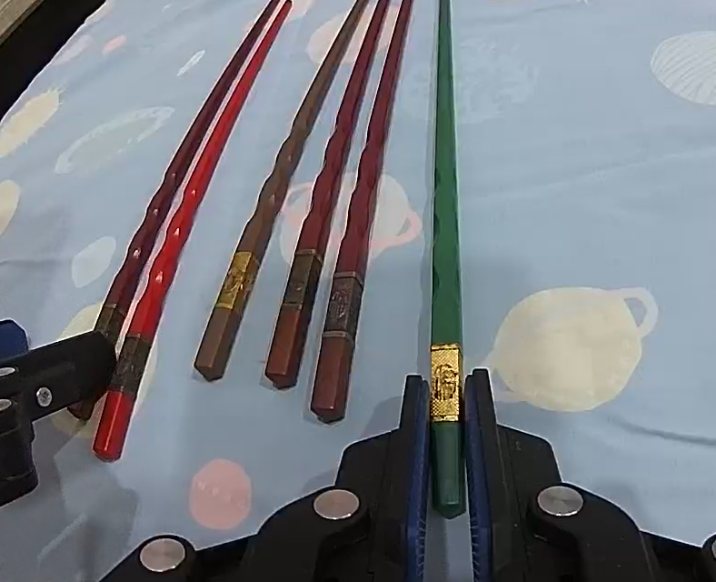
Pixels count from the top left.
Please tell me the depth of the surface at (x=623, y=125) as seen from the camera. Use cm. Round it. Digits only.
16
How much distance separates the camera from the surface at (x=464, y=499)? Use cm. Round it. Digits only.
11
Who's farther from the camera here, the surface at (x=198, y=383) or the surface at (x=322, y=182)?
surface at (x=322, y=182)
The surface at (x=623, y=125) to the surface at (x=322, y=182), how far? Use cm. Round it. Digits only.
10
